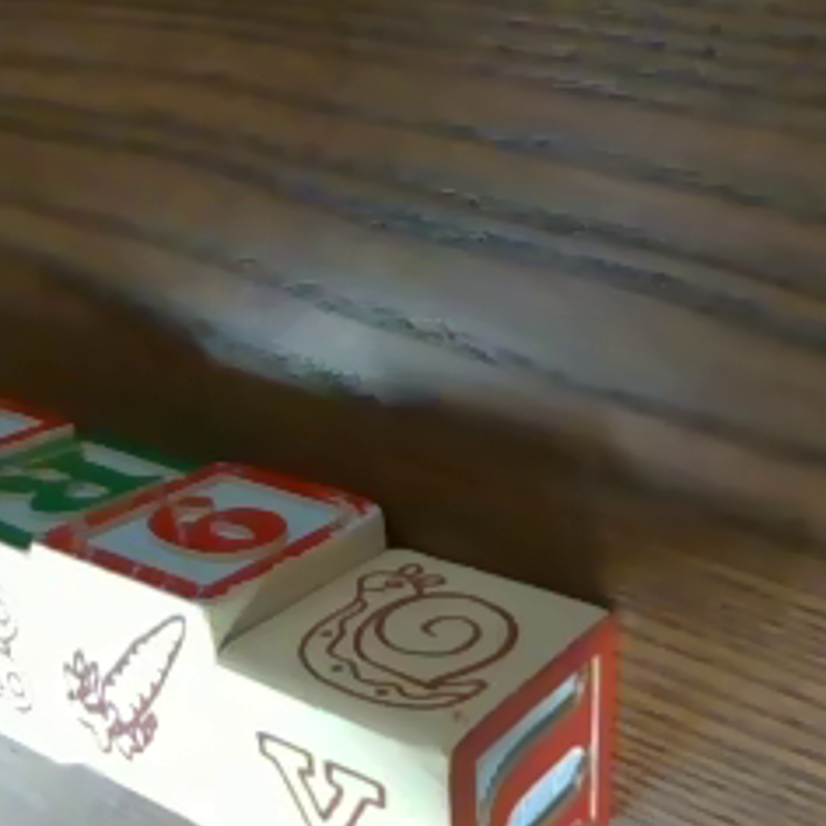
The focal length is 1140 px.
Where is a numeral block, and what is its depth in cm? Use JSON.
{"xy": [169, 568], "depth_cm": 11.9}
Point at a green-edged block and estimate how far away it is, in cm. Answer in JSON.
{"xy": [19, 495], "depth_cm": 14.0}
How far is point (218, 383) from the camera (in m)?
0.148
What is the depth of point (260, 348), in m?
0.142
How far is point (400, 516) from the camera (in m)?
0.137
